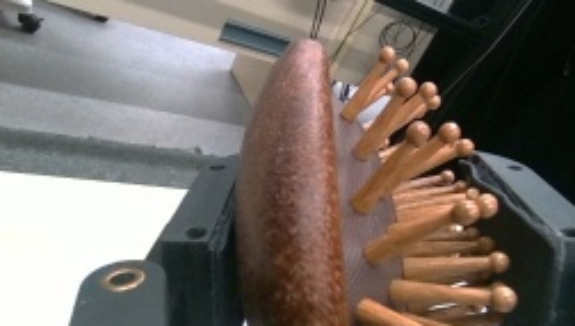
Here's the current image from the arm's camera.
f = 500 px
Q: Tell me the distance from the camera to the bristle pins located at (432, 233). Answer in a sentence.
A: That's 0.09 metres.
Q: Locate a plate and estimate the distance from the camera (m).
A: This photo doesn't show any plate.
Q: Camera distance of the point at (140, 87)? Answer in a sentence.
A: The depth is 1.68 metres.
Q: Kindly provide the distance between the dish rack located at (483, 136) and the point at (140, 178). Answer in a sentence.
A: I can't answer that: there isn't a dish rack in the photo.
